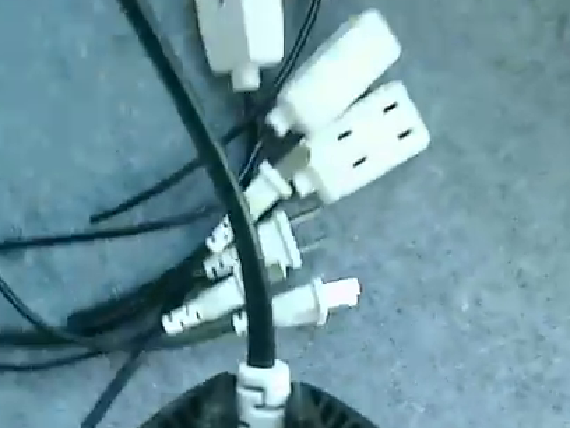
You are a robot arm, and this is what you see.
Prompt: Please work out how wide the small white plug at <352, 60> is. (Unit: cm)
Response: Approximately 2.3 cm

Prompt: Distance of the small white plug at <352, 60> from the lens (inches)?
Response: Approximately 9.5 in

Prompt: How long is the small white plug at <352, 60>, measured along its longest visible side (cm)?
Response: Approximately 5.8 cm

